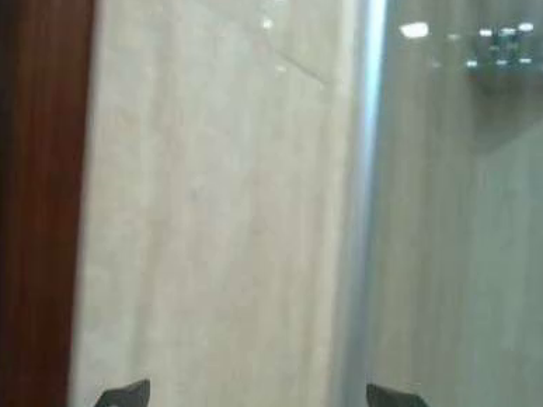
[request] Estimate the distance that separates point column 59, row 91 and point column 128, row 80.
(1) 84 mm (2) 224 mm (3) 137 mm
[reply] (1) 84 mm
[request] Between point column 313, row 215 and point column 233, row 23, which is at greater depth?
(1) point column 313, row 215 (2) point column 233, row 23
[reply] (1) point column 313, row 215
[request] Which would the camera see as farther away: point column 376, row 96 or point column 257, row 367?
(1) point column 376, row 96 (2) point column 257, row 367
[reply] (1) point column 376, row 96
